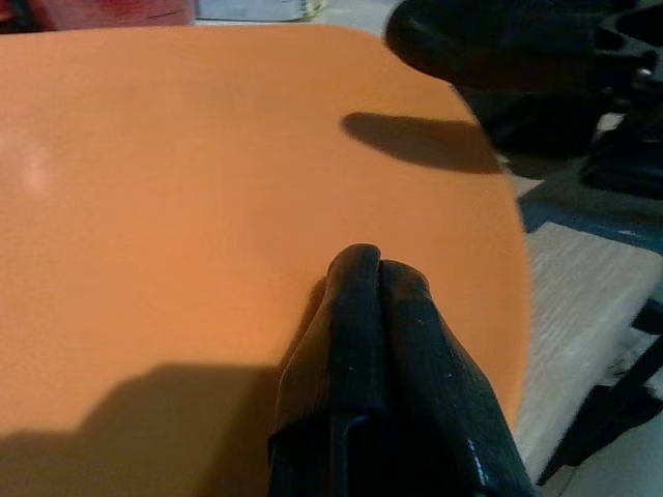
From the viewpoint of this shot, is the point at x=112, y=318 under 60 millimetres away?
no

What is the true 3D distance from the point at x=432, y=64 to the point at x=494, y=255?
60 millimetres

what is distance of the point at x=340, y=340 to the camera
64 millimetres

